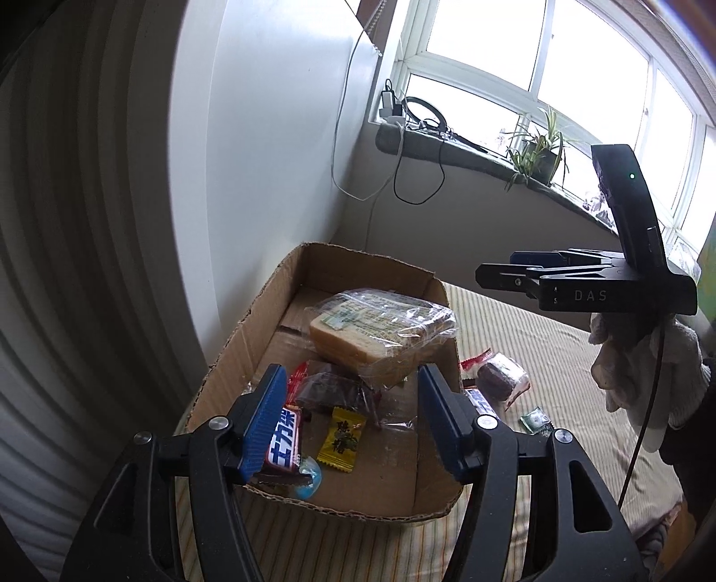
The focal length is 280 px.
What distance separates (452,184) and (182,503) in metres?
0.806

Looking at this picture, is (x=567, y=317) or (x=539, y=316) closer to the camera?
(x=539, y=316)

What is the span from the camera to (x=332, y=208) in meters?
0.597

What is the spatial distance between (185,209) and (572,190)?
178.6 centimetres

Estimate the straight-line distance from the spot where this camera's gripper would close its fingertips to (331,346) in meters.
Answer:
0.085

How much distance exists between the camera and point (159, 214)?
0.405 ft

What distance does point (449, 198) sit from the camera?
0.687 meters

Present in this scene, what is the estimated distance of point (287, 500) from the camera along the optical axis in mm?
109

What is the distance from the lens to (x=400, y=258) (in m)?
0.810

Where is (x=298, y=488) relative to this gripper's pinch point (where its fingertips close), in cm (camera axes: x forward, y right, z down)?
(1.0, -3.4, 8.4)

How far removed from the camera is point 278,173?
0.876 ft

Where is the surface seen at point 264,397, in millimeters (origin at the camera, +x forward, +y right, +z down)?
(90, -31, 35)

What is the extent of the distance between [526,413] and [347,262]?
0.278 meters

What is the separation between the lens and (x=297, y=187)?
343 mm

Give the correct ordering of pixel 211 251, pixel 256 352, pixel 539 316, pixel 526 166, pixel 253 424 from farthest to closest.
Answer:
pixel 526 166, pixel 539 316, pixel 256 352, pixel 211 251, pixel 253 424

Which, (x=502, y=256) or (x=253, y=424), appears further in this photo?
(x=502, y=256)

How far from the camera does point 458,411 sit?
8.1 cm

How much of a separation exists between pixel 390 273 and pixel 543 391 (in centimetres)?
25.5

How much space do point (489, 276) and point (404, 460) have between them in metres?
0.157

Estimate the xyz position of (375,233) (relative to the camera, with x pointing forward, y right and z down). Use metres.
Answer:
(0.783, 0.065, -0.187)

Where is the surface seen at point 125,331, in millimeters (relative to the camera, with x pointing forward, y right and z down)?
(220, -244, 36)

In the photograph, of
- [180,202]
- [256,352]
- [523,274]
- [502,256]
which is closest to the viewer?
[180,202]

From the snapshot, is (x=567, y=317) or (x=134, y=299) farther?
(x=567, y=317)

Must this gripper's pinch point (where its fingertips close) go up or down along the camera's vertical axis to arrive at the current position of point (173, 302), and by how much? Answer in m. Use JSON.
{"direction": "up", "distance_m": 0.032}

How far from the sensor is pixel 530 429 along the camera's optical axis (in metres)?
0.230

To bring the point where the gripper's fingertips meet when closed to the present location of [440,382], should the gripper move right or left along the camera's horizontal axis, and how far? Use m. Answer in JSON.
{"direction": "right", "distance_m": 0.033}

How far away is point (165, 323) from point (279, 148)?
200 mm
